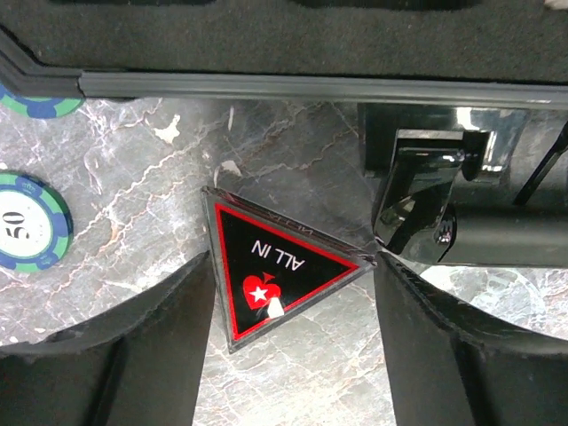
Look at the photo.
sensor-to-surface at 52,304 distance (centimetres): 16
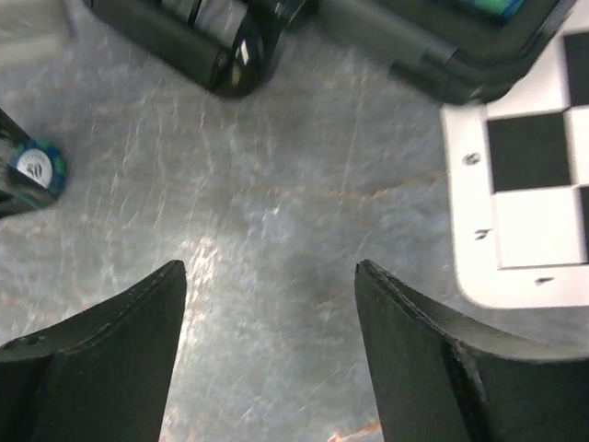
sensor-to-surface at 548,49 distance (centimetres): 20
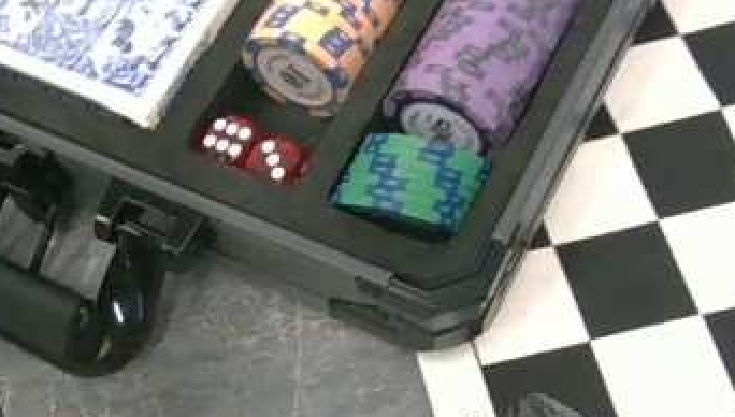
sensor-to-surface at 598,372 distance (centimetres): 31
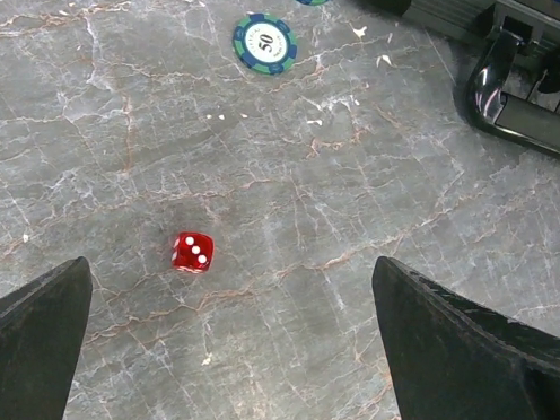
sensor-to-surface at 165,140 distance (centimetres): 26
